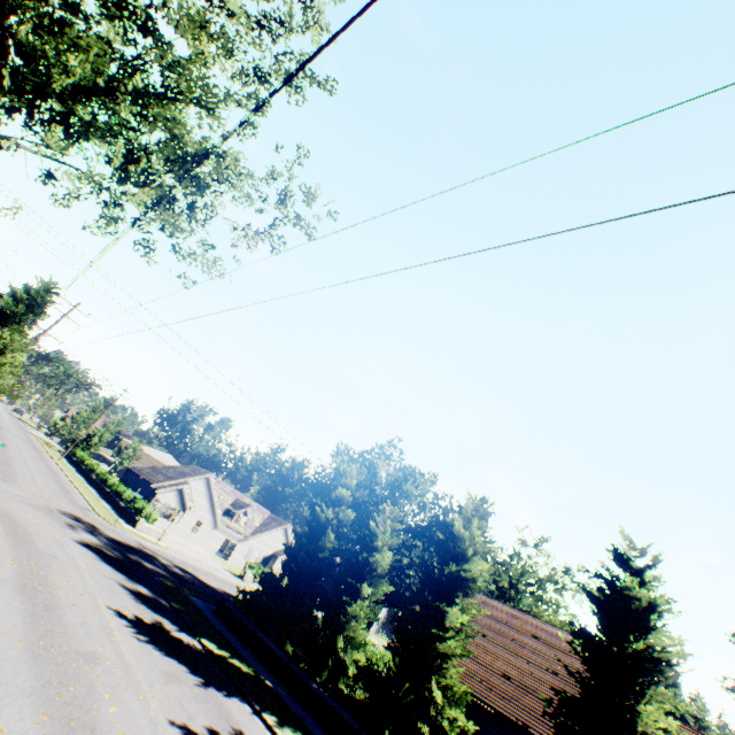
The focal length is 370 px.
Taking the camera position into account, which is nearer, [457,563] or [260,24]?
[260,24]

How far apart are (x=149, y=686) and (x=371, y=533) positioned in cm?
1160

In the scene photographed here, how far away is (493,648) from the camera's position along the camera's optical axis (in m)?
17.8

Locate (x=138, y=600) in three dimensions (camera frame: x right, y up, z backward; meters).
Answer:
(-9.99, -10.14, -16.03)

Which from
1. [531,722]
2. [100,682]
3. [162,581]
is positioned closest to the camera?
[100,682]

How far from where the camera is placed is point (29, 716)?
6.97 meters

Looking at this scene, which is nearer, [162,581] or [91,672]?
[91,672]

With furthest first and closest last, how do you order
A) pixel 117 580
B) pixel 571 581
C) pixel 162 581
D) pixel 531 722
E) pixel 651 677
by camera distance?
pixel 571 581 → pixel 162 581 → pixel 117 580 → pixel 531 722 → pixel 651 677

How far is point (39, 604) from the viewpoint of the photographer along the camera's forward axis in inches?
434

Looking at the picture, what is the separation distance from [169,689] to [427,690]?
905 cm

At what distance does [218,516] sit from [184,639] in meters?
35.1

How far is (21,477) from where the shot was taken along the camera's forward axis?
86.2 ft

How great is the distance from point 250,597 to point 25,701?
13291mm

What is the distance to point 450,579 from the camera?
15828mm

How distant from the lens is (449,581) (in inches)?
626

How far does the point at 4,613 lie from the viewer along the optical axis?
31.5 feet

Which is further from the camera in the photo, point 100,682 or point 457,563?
point 457,563

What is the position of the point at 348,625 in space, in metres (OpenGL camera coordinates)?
(-0.93, -12.65, -18.03)

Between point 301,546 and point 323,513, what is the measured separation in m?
2.05

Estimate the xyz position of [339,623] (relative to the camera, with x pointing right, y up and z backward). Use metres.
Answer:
(-1.33, -12.07, -17.36)

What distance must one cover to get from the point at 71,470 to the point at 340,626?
4498cm

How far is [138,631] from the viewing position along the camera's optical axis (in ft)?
42.9

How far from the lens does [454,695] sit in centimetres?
1351
